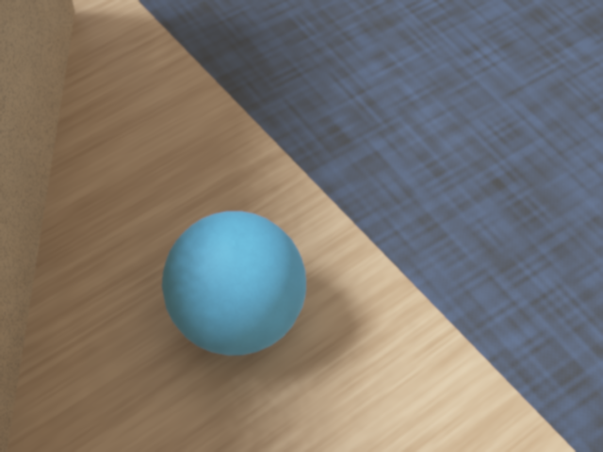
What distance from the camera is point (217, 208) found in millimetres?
461

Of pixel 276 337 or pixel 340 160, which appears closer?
pixel 276 337

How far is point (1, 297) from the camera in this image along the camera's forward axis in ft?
1.274

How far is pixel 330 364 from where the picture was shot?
16.44 inches

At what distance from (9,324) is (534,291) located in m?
0.217

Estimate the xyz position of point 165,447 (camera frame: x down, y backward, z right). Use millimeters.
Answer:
(85, -396, -52)

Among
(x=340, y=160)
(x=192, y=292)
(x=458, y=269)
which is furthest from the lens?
(x=340, y=160)

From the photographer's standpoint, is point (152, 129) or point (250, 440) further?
point (152, 129)

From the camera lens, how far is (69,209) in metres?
0.460

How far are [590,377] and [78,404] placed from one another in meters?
0.205

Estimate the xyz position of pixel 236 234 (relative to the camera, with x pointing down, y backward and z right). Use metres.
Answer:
(0.003, -0.385, -0.024)

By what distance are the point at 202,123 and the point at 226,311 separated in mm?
138

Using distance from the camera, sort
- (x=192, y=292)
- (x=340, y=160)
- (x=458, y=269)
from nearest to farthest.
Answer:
(x=192, y=292)
(x=458, y=269)
(x=340, y=160)

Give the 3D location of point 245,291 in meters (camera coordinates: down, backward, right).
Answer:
(0.024, -0.378, -0.021)

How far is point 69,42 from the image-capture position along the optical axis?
516 mm

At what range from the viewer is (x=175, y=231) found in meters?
0.454

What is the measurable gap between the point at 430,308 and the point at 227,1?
0.679 feet

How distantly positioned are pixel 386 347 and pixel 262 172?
10.5 cm

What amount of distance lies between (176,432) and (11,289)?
85 mm

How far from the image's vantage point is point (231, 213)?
0.399 meters

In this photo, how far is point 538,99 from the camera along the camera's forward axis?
0.502m

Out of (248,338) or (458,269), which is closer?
(248,338)

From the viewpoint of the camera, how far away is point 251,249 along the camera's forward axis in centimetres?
38.2
